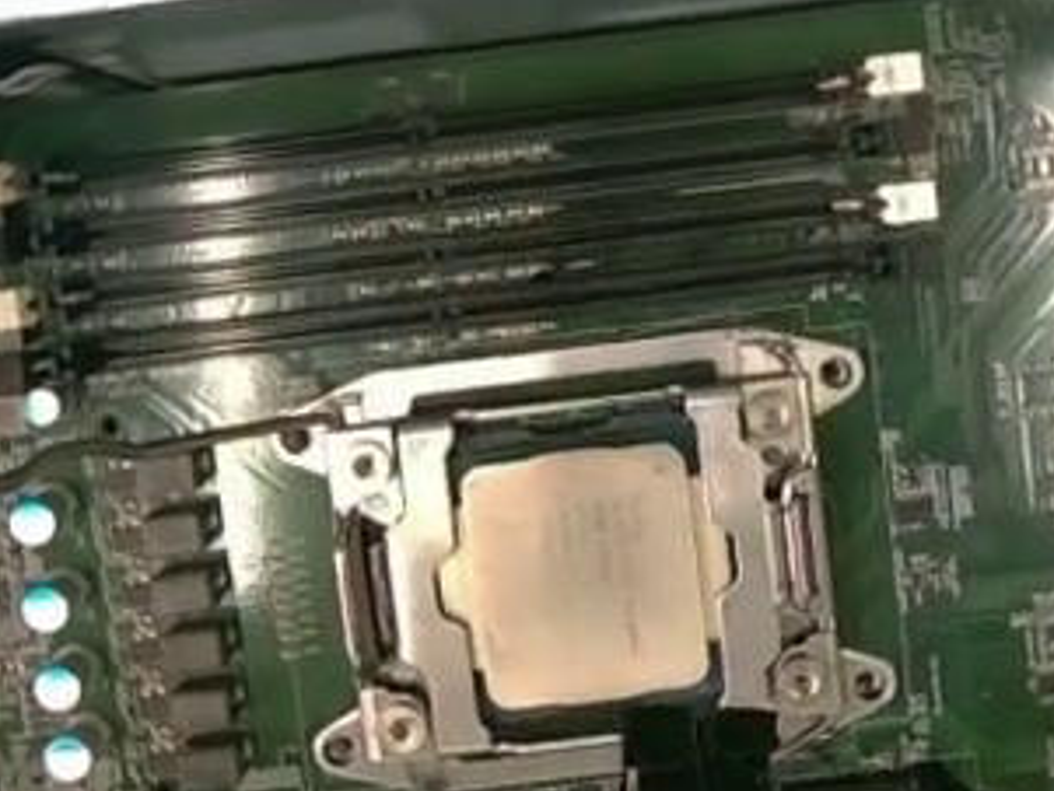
**Question:** Compared to 23 mm, is the cpu seen at 576,575 wider? Write 1 for yes and 0 for no.
**Answer:** 1

**Question:** I'd like the distance from the camera to the cover seen at 782,547.
**Answer:** Roughly 238 mm

